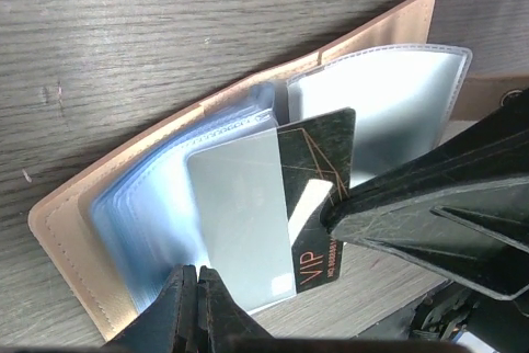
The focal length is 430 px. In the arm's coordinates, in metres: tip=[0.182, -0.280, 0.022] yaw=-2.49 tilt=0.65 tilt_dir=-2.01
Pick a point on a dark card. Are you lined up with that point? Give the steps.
Dark card: pixel (314, 145)
Going straight down, the gripper lands at: (178, 258)
Offset right in the picture ≈ 0.040 m
Offset up in the picture ≈ 0.042 m
Picture right, in the arm's axes = (cos(yaw), sin(yaw)) = (cos(-2.49), sin(-2.49)) = (-0.795, -0.606)
Picture up, in the arm's axes = (-sin(yaw), cos(yaw)) = (0.606, -0.795)
Move = offset right · picture right + offset up · picture up = 0.040 · (-0.795, -0.606) + 0.042 · (0.606, -0.795) = (-0.006, -0.058) m
New position = tip + move = (0.182, -0.280) + (-0.006, -0.058) = (0.176, -0.338) m
Distance to move = √((-0.006)² + (-0.058)²) = 0.058 m
Lined up (within 0.02 m)? 0.058 ≥ 0.02, so no
